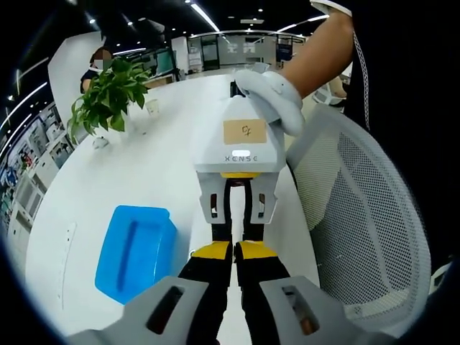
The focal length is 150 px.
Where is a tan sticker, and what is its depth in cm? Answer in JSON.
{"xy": [238, 131], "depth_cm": 8.6}
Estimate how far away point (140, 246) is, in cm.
21.4
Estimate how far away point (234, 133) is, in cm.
8.6
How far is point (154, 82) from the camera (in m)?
2.326
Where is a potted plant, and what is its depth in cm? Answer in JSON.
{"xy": [118, 86], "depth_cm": 34.4}
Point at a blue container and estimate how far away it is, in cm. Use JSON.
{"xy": [138, 247], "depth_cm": 21.3}
